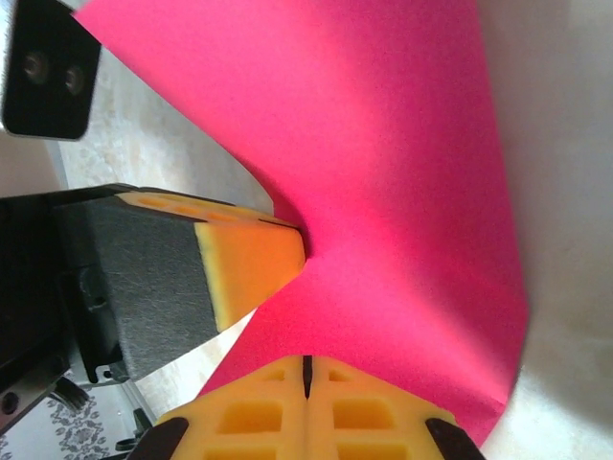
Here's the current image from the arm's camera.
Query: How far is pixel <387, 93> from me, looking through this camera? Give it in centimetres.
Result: 9.7 centimetres
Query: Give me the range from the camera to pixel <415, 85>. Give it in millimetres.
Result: 90 millimetres
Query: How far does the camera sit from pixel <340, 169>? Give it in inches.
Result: 4.6 inches
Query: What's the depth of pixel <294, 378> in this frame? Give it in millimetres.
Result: 78 millimetres
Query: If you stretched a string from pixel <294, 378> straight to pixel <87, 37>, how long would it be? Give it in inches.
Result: 5.2 inches
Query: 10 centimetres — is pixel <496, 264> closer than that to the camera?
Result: yes
